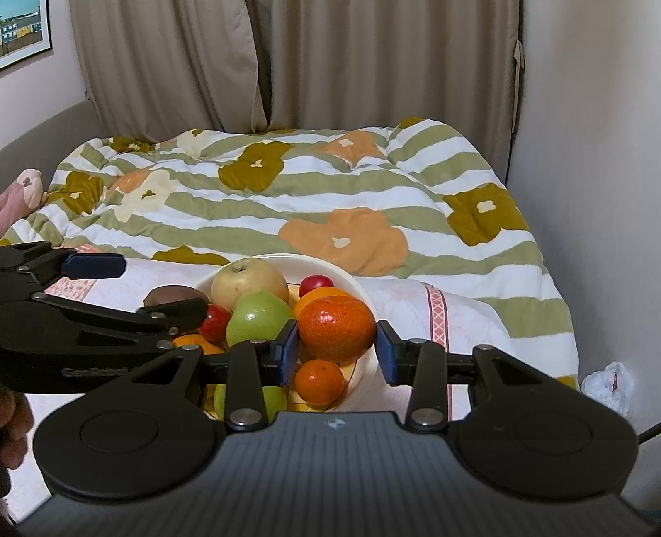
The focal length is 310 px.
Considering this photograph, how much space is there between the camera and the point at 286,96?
43.58 inches

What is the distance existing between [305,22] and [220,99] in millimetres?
470

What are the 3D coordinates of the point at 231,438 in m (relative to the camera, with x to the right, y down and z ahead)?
(-0.019, 0.033, 0.052)

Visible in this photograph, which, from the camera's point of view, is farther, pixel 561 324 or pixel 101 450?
pixel 561 324

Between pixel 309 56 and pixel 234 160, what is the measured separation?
0.521m

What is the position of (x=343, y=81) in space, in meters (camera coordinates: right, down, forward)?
(0.051, -0.754, 1.088)

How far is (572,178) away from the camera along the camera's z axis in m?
0.659

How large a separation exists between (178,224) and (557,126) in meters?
1.171

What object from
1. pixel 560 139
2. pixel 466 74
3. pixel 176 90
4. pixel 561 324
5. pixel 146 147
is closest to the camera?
pixel 561 324

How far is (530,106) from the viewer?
2.785 ft

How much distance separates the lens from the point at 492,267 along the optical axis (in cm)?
53.0

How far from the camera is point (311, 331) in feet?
0.437

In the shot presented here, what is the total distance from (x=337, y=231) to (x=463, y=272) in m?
0.286

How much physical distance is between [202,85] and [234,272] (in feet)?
4.238

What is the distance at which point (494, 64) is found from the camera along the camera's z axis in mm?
882

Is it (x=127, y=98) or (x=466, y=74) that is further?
(x=127, y=98)

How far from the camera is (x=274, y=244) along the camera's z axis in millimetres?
657

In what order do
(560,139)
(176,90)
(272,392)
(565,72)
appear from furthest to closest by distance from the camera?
1. (176,90)
2. (560,139)
3. (565,72)
4. (272,392)

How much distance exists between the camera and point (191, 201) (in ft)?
2.714

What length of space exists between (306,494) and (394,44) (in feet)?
4.221

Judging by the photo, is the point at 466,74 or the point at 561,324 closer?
the point at 561,324

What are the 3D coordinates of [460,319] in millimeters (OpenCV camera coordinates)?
(125, 50, 279)

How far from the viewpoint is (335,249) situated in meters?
0.638
